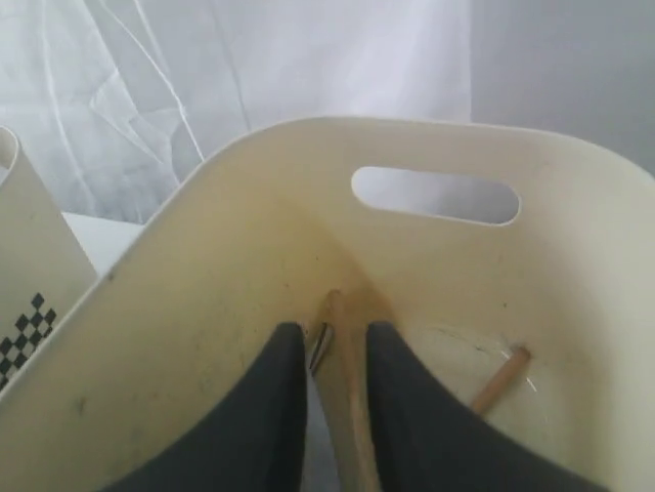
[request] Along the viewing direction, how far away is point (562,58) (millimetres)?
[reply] 256 mm
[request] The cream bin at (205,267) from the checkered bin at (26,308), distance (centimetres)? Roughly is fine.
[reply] 11 cm
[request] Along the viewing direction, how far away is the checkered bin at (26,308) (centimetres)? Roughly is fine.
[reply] 27 cm
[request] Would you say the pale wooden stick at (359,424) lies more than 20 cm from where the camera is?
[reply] yes
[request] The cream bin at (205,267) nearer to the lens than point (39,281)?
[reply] yes
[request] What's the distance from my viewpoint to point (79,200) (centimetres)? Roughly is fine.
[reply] 53 cm
